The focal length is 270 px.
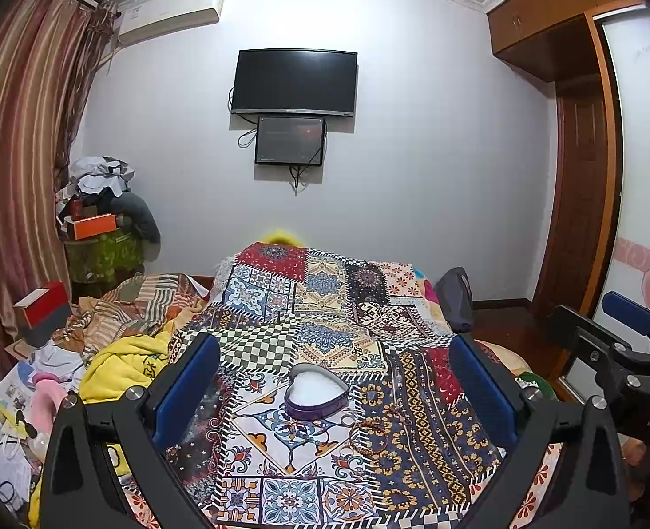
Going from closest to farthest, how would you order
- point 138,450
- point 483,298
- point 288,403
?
point 138,450, point 288,403, point 483,298

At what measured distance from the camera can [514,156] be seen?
1563 mm

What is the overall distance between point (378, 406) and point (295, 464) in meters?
0.18

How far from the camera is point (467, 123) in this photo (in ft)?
4.89

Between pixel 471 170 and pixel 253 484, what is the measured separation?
1.96 meters

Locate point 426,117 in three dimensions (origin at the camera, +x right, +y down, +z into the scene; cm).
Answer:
(64.7, -94.1, 147.6)

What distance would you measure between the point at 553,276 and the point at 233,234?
2445 millimetres

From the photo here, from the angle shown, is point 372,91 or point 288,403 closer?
point 288,403

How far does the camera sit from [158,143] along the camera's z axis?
142.9 centimetres

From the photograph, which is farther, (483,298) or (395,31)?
(483,298)

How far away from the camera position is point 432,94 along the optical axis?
1423mm

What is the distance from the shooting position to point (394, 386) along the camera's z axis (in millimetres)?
432

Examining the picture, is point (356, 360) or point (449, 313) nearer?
point (356, 360)

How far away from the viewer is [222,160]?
1512 mm

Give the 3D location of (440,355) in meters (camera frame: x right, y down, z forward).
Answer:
(0.237, 0.190, 0.506)

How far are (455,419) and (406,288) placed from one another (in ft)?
2.10

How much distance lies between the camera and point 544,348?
1.37 m

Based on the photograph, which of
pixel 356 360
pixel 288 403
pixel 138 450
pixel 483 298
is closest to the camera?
pixel 138 450

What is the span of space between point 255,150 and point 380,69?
0.94m

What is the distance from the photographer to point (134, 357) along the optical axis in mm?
471

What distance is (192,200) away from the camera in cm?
157.6

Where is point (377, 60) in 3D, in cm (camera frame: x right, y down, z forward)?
(31.8, -128.2, 134.2)

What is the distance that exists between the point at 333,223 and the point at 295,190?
0.32 m
